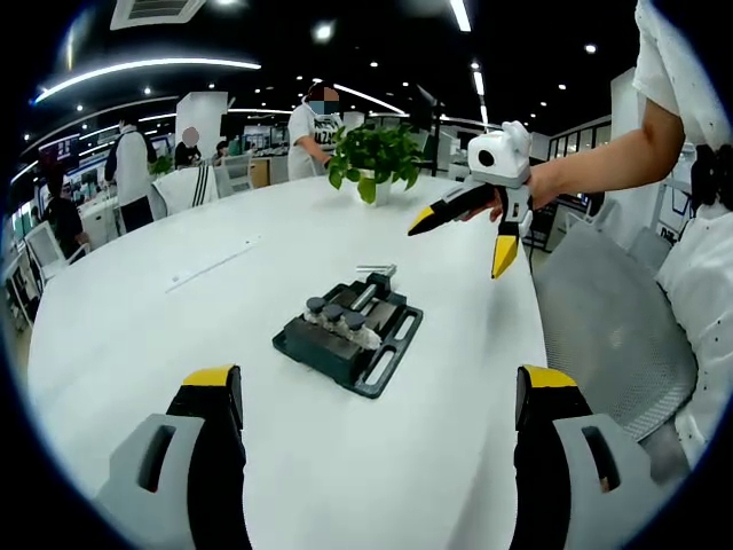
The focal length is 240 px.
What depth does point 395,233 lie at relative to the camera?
618 millimetres

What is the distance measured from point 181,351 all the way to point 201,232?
47.5cm

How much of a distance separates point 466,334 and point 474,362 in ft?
0.167

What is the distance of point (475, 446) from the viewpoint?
159 millimetres

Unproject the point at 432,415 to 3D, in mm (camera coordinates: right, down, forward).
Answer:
(55, 141, 194)

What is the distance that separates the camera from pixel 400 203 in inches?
36.11

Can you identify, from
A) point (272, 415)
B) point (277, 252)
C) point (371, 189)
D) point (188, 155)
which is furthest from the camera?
point (188, 155)

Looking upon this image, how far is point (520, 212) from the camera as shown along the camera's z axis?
0.799ft

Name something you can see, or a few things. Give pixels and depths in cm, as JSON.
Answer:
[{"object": "dark rubber stopper", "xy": [333, 311], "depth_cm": 22.5}]

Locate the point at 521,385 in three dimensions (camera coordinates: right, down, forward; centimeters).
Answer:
(6.6, 5.4, 8.5)

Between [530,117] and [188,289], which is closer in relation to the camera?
[188,289]

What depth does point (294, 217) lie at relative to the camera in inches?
27.49

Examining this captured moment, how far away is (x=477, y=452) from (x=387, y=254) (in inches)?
15.72

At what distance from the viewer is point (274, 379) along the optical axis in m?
0.217

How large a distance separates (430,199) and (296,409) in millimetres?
1000

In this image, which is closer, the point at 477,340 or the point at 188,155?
the point at 477,340

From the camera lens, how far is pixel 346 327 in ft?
0.728

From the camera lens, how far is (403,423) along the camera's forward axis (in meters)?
0.187
